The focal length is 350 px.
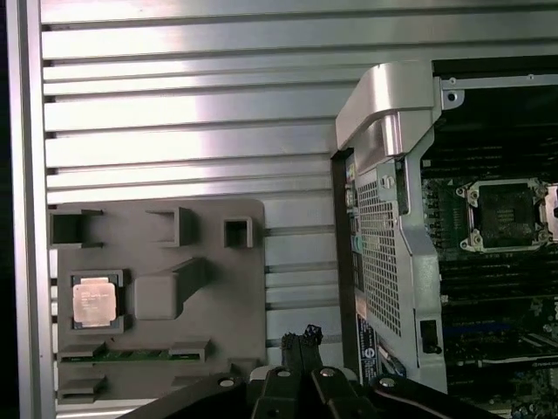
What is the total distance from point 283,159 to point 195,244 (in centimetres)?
13.2

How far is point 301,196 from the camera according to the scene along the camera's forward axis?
37.7cm

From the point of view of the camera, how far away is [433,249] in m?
0.209

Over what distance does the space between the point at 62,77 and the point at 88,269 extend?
0.698 ft

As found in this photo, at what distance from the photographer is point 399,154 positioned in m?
0.218

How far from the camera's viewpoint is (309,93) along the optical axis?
0.379 metres

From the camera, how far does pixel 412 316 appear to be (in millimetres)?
209

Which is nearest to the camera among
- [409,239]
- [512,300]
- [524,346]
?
[409,239]

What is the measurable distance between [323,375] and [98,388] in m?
0.337

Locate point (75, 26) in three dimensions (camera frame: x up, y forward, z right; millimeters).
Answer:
(208, 380, -225)

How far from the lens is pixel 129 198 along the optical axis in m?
0.373

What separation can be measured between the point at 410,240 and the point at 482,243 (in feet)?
0.638

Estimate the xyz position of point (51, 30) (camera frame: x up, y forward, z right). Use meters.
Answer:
(0.206, 0.382, -0.253)

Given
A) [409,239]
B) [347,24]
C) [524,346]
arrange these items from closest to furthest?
[409,239] → [524,346] → [347,24]

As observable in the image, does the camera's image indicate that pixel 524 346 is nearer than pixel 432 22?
Yes

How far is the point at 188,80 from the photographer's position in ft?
1.239

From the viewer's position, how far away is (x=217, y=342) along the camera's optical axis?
364mm

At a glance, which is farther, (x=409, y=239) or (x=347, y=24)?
(x=347, y=24)

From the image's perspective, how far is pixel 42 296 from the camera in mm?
369

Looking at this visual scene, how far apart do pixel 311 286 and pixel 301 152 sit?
146 mm

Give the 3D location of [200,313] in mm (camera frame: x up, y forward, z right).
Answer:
(-105, 365, -81)

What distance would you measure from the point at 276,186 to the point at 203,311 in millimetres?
154
